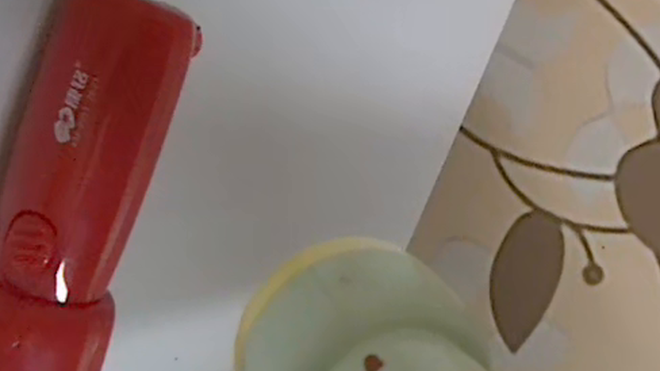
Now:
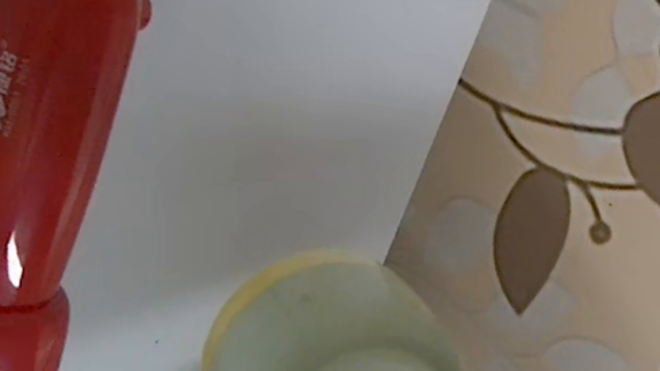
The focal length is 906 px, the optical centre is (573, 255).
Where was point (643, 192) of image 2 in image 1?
[634, 236]
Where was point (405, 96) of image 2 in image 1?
[411, 138]
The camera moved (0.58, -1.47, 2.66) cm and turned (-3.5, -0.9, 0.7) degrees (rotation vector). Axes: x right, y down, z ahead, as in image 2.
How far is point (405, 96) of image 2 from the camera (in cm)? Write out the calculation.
Same point in image 1: (411, 138)
Lens distortion: small, but non-square pixels can throw off triangulation
Depth ≈ 54.2 cm
